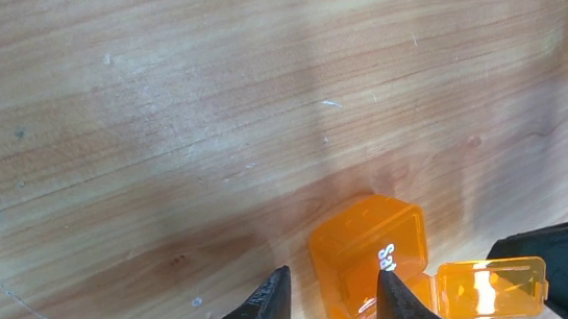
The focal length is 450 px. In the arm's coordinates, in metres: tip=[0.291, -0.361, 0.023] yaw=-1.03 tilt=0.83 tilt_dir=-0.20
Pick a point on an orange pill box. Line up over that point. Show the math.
Orange pill box: pixel (370, 239)
Where the gripper would land: (333, 279)
Offset right in the picture ≈ 0.010 m
Offset up in the picture ≈ 0.014 m
Picture right, in the arm's axes = (cos(yaw), sin(yaw)) = (cos(-1.03), sin(-1.03)) = (0.515, -0.857)
Picture up, in the arm's axes = (-sin(yaw), cos(yaw)) = (0.857, 0.515)
Move = offset right · picture right + offset up · picture up = 0.010 · (0.515, -0.857) + 0.014 · (0.857, 0.515) = (0.017, -0.001) m
Goal = tip + move = (0.291, -0.361) + (0.017, -0.001) = (0.308, -0.362) m
Distance to move = √(0.017² + (-0.001)²) = 0.017 m
Lined up before the move (within 0.02 m)? 0.017 < 0.02, so yes
